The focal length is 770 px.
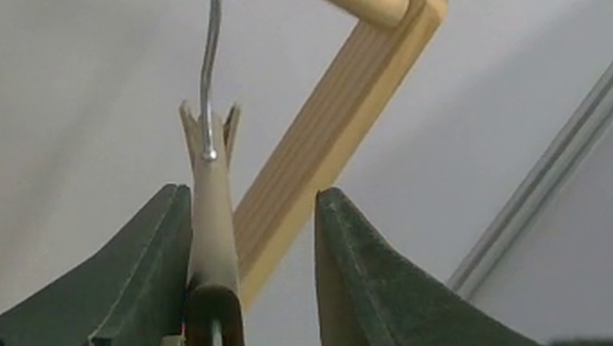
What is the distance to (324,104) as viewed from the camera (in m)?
0.403

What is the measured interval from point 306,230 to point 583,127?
0.377m

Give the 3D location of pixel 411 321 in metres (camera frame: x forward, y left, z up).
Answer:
(0.086, -0.011, -0.016)

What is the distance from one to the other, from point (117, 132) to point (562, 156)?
571mm

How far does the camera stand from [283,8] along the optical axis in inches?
27.29

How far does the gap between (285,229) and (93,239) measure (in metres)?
0.386

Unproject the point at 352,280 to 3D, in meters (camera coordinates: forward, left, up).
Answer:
(0.098, -0.006, -0.013)

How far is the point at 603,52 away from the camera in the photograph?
0.982 metres

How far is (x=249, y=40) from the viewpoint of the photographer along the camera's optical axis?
694 millimetres

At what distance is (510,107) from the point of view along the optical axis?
0.941m

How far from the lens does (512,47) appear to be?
2.906ft

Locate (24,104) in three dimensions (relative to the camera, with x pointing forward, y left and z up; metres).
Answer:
(0.618, 0.233, 0.057)

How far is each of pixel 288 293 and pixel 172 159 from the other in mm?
264

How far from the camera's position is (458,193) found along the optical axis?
978 mm

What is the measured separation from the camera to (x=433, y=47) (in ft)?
2.694

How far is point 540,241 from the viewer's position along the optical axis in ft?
3.190

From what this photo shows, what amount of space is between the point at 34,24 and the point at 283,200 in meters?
0.302

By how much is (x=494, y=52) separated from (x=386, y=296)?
32.38 inches
